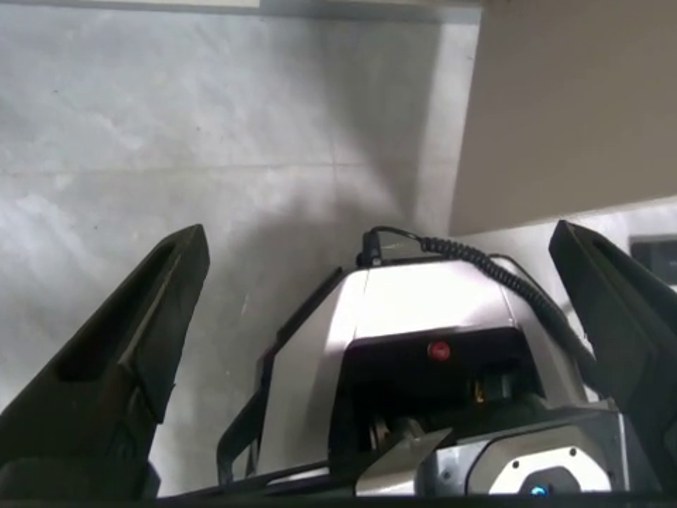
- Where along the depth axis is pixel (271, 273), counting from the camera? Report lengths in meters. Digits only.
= 0.819
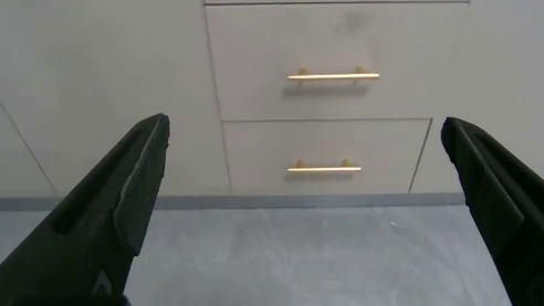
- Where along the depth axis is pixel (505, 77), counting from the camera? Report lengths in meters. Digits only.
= 0.628
